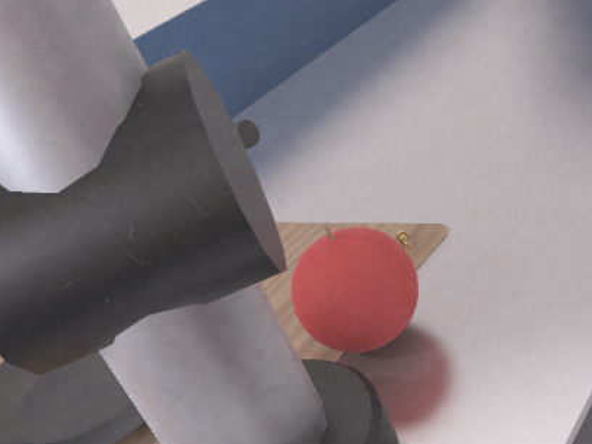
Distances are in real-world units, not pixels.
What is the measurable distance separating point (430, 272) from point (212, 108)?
0.851ft

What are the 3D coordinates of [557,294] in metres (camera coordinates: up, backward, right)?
(-0.044, -0.432, 0.158)

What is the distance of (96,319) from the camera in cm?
28.3

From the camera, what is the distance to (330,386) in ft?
1.261

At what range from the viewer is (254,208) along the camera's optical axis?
0.302 meters

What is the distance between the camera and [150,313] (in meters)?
0.291

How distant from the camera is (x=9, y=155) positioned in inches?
10.38

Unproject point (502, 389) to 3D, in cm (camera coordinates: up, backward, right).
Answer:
(-8.9, -38.1, 11.0)

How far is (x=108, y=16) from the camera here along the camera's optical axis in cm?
27.3

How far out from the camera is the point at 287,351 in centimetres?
34.0

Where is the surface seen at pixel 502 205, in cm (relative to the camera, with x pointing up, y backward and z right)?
(1.3, -55.5, 15.9)

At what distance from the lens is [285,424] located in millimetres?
331

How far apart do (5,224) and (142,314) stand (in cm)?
6.1

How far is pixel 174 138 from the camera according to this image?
10.42 inches
